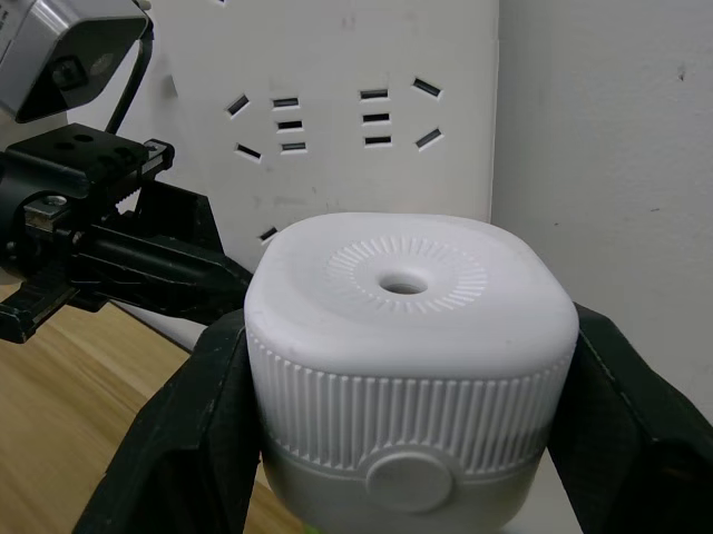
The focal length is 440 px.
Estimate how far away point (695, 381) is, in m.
0.162
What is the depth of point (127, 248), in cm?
13.9
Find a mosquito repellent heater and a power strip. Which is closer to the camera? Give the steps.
Mosquito repellent heater: at (407, 366), depth ~ 6.0 cm
Power strip: at (334, 122), depth ~ 10.9 cm
Depths: 6.0 < 10.9
Closer to the camera: mosquito repellent heater
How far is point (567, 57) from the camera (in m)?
0.121
